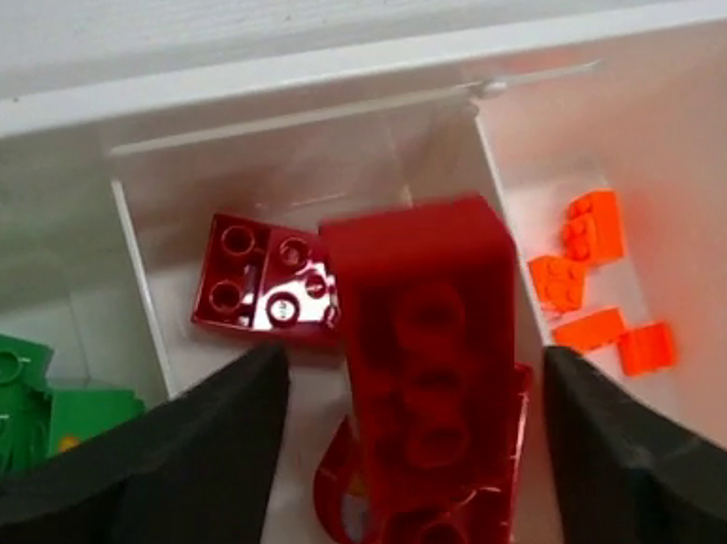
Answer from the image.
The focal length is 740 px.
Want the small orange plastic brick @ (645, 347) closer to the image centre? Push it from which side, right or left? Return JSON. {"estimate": "right"}
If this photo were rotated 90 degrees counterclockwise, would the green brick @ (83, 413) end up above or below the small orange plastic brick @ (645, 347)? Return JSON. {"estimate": "below"}
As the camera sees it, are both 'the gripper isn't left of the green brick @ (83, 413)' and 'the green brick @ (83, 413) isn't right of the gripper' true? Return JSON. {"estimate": "yes"}
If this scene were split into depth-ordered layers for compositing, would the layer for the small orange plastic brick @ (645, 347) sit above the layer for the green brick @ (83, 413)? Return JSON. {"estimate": "no"}
